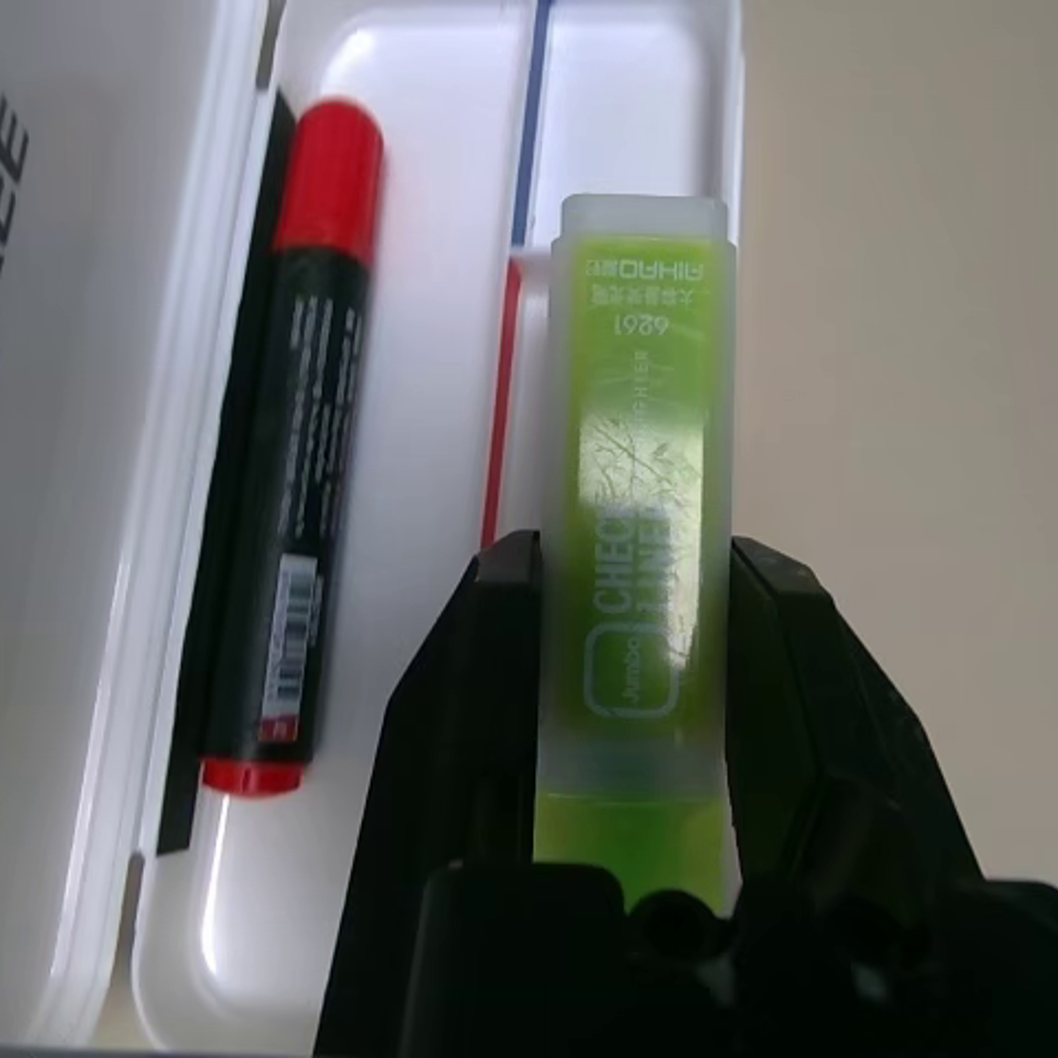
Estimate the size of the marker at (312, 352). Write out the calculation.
Real size ≈ 12.3 cm
Edges: (251, 796), (348, 102)
Apparent size = √((348 − 251)² + (796 − 102)²) = 701 px
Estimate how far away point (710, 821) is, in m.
0.106
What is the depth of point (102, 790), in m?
0.128
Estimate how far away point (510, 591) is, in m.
0.096
